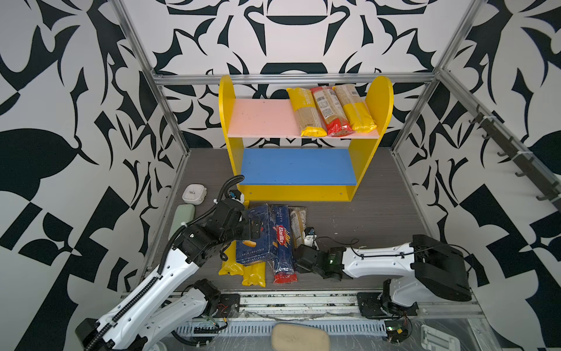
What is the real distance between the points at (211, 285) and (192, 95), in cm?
79.7
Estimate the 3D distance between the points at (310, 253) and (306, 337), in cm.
26.2
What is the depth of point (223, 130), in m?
0.692
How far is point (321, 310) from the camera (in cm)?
74.6
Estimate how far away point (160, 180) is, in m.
1.026
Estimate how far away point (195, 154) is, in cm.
124.2
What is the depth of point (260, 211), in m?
0.862
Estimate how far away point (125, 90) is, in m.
0.804
